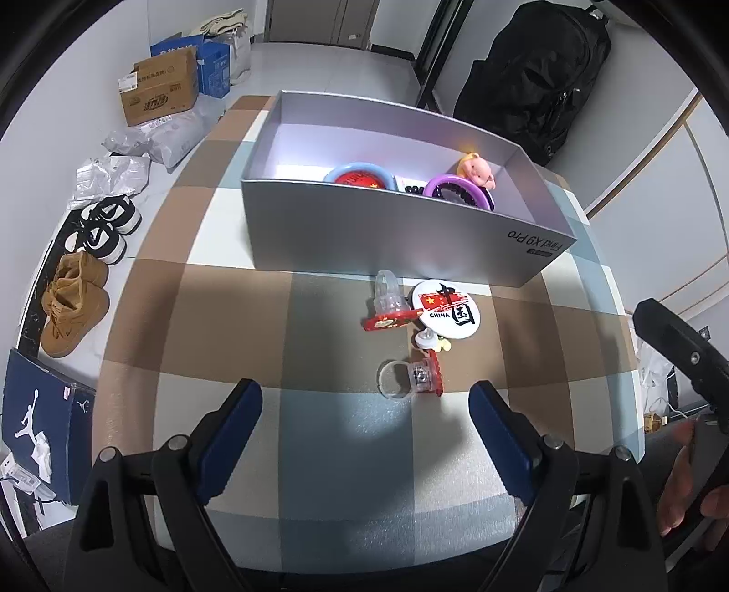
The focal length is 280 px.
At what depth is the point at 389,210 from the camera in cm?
11.0

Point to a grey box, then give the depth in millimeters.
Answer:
[391,237], 128 millimeters

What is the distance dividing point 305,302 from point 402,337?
0.176ft

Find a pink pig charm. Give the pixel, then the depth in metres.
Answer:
(476, 169), 0.169 metres

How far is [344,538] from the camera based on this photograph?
3.82 inches

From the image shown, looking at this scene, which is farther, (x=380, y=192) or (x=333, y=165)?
(x=333, y=165)

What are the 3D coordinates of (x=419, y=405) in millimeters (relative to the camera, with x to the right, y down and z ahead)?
(28, 47, 133)

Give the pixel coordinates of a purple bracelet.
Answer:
(455, 191)

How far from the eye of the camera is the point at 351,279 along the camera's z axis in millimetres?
155

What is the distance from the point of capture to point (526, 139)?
375 mm

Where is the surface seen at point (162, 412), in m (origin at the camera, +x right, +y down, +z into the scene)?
(-0.095, 0.049, 0.102)

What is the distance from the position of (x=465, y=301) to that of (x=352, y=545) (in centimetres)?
14.5

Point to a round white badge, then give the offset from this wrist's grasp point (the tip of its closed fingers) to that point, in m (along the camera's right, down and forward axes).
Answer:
(449, 303), offset (0.048, -0.038, 0.022)

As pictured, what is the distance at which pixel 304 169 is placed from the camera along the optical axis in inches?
7.17

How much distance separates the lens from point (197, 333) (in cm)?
12.2

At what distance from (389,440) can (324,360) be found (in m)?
0.050

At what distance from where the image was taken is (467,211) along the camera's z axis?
0.112 m

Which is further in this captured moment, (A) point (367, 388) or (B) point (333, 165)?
(B) point (333, 165)

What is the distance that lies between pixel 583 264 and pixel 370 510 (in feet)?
0.949

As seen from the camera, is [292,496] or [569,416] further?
[569,416]

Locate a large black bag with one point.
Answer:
(533, 73)

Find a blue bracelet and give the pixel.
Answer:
[359,174]

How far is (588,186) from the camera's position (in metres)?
0.340
